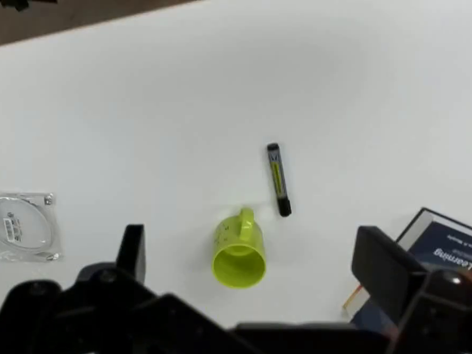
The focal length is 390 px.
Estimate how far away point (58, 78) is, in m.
0.619
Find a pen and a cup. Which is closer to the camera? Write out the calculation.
Pen: at (272, 148), depth ≈ 60.6 cm
Cup: at (239, 262), depth ≈ 68.8 cm
Comparison: 60.6 < 68.8
Closer: pen
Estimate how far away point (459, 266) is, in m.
0.612
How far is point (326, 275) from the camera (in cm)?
70.6
